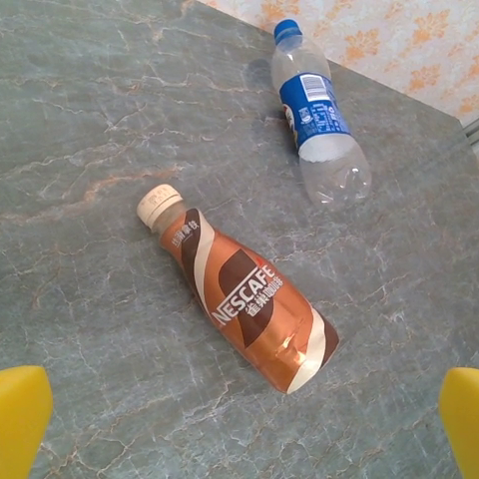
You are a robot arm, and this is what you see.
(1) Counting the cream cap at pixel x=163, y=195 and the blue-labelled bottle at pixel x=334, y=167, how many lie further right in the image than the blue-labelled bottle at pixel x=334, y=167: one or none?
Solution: none
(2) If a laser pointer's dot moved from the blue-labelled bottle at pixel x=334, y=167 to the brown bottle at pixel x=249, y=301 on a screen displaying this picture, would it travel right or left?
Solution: left
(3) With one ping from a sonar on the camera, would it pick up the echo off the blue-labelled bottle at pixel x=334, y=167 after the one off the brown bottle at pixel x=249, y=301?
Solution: yes
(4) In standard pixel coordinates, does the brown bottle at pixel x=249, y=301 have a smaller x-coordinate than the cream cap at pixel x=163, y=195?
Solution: no
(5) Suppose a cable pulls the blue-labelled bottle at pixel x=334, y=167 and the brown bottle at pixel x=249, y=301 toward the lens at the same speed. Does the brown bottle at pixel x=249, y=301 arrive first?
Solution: yes
